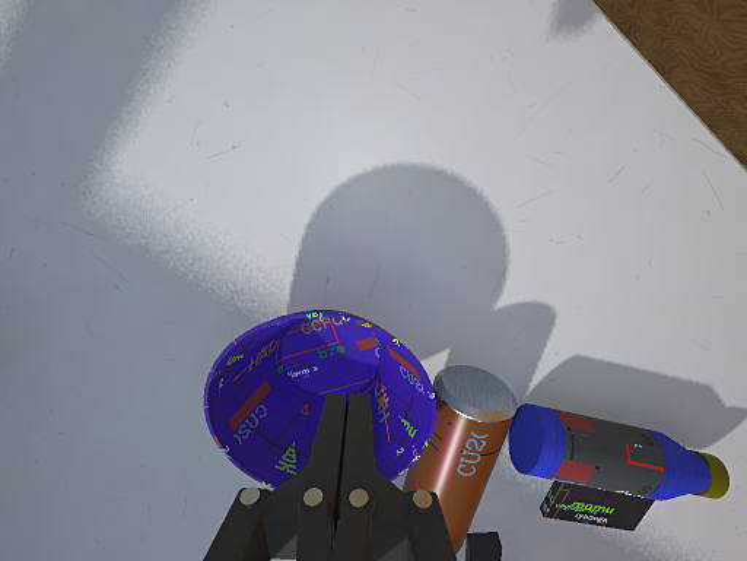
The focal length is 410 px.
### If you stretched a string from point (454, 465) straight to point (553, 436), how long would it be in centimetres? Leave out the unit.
6.7

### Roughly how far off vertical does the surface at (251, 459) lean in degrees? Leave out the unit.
22

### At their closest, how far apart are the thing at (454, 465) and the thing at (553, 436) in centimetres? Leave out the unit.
1.7

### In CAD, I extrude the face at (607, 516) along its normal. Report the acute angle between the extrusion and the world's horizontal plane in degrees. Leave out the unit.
90

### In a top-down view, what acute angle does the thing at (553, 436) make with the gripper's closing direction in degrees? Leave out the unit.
15

